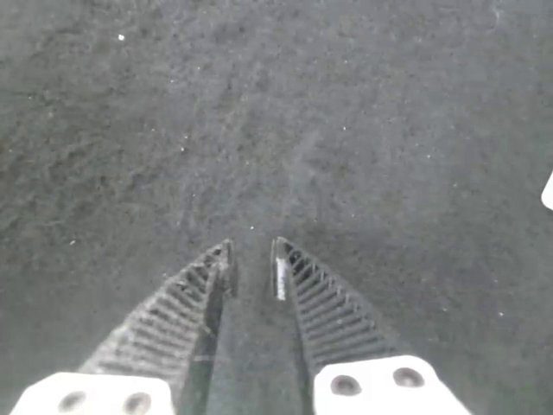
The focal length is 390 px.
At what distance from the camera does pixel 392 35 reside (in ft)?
0.457

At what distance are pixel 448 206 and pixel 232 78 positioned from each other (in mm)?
89

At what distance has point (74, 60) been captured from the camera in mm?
138

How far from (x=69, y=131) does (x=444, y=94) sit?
0.133 m

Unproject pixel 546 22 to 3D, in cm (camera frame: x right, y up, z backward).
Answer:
(9.8, 6.4, -13.9)

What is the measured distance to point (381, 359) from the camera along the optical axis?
0.083 metres

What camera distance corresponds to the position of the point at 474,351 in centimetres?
13.9

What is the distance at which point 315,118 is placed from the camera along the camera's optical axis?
0.139 m

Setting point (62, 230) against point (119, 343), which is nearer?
point (119, 343)

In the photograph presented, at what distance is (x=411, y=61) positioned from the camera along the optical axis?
0.139 metres

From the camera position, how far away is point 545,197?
14.0cm

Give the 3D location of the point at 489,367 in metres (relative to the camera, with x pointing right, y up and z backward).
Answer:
(0.077, -0.058, -0.139)

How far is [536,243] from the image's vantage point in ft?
0.457

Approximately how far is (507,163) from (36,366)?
0.596ft

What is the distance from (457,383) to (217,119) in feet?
0.412

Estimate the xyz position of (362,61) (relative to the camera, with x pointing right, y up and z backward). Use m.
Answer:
(0.032, 0.049, -0.139)

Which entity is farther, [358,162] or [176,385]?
[358,162]

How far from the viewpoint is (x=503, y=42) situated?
13.9cm

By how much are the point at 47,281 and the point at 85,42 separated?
85 millimetres

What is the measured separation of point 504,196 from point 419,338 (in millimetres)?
58

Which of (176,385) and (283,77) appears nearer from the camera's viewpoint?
(176,385)
